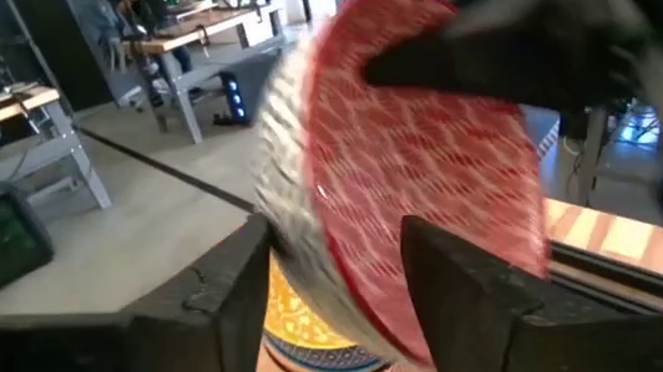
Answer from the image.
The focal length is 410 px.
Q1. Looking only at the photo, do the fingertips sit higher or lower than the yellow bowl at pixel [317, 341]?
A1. higher

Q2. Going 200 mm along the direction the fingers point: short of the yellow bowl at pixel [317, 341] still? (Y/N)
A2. N

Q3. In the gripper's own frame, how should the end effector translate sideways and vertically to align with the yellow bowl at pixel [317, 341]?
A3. left by 1 mm, then down by 126 mm

